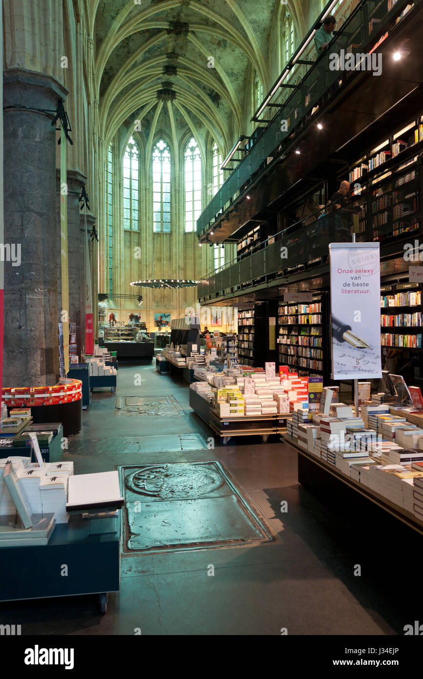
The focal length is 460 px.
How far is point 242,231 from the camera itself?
19625 millimetres

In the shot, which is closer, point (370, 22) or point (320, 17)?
point (370, 22)

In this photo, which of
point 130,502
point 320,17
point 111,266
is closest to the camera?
point 130,502

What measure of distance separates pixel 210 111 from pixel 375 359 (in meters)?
32.7

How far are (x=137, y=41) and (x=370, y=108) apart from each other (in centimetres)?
2484

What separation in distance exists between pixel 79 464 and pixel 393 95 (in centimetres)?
742

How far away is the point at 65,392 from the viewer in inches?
269

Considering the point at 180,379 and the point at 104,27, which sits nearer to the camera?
the point at 180,379

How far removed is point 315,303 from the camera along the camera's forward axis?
12.3m

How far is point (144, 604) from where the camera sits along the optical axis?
8.91 feet

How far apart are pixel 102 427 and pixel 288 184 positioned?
840cm

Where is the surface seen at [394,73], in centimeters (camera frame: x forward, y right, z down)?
(676, 270, -393)

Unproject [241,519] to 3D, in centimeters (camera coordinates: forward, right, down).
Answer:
(400, 26, 157)

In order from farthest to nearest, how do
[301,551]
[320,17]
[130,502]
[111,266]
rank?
1. [111,266]
2. [320,17]
3. [130,502]
4. [301,551]

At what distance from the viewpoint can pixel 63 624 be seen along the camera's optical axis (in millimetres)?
2510

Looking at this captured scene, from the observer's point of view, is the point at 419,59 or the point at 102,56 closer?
the point at 419,59

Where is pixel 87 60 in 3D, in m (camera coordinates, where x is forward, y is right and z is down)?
(17.69, -4.77, -10.76)

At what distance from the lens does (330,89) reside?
26.1ft

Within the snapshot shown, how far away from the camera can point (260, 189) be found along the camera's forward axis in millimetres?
13156

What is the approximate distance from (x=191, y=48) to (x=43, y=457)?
3103 centimetres

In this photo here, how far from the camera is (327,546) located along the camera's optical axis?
3.43 metres

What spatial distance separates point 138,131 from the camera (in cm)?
3625
